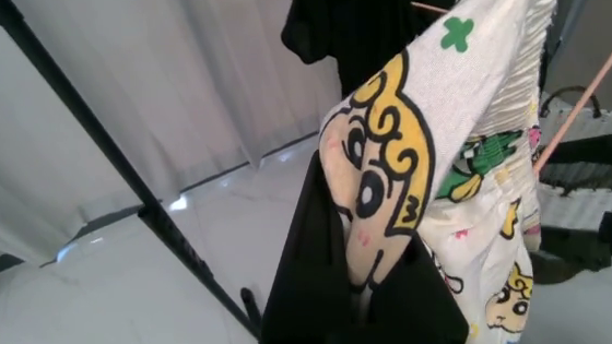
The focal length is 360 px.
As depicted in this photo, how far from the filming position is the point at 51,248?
1.49 metres

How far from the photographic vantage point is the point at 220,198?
63.32 inches

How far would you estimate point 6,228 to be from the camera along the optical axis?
51.56 inches

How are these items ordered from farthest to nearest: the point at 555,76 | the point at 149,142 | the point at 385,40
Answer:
1. the point at 555,76
2. the point at 149,142
3. the point at 385,40

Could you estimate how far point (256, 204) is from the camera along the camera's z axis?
5.094 ft

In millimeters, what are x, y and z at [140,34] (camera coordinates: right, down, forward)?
(-537, -448, 1144)

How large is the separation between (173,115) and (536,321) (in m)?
1.43

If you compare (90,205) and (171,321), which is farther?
(90,205)

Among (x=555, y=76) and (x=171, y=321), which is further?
(x=555, y=76)

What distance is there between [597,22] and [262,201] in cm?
157.4

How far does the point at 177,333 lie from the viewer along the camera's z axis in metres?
1.23

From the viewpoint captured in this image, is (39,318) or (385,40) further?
(39,318)

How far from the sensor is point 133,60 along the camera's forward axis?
3.914 ft

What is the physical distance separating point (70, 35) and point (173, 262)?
87.5cm

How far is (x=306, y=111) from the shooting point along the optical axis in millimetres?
1698

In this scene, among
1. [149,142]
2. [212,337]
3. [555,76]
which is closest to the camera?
[212,337]

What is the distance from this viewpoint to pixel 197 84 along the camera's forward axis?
4.455 ft

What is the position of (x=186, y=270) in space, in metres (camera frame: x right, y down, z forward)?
(-0.463, 0.383, 1.391)

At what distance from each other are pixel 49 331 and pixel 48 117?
77.8 centimetres

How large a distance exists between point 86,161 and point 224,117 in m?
0.56

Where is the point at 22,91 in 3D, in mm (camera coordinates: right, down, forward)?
(-886, -253, 1104)

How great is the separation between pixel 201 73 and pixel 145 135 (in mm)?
343

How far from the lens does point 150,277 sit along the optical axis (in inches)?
54.85
